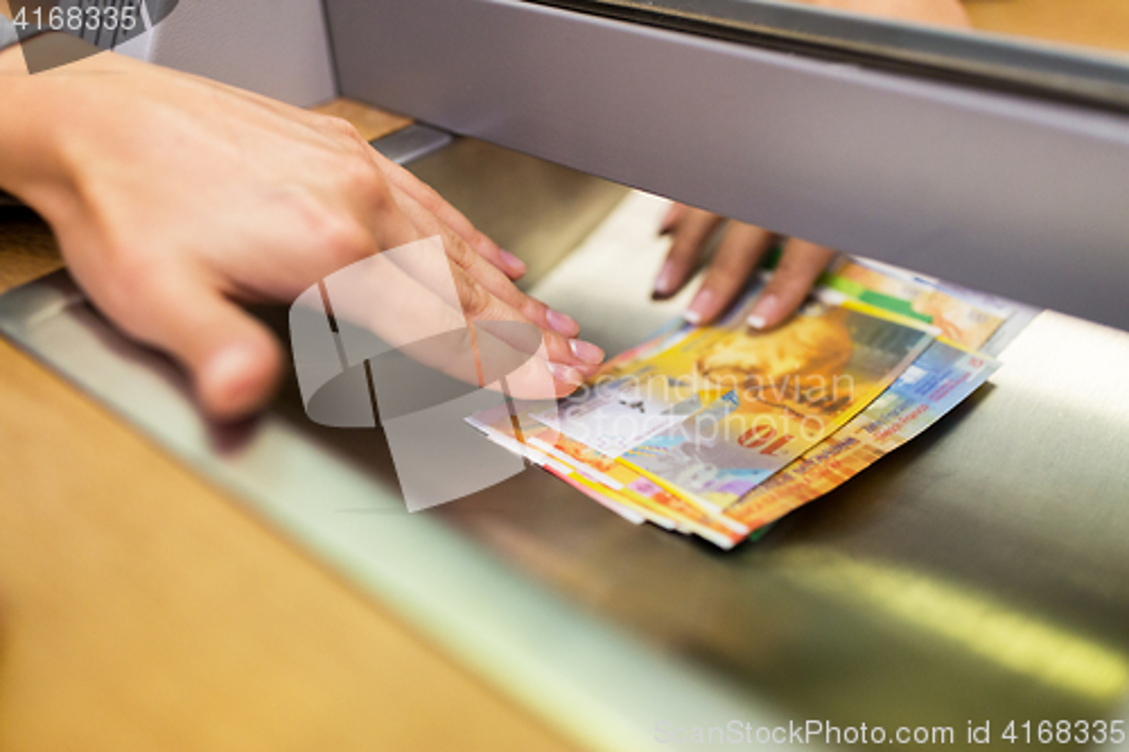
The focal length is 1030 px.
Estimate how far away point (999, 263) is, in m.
0.28
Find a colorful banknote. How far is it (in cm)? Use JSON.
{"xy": [766, 396], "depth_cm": 32.8}
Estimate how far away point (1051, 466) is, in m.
0.30
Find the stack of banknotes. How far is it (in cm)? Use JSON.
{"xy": [762, 403], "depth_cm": 32.6}
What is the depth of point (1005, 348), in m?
0.34
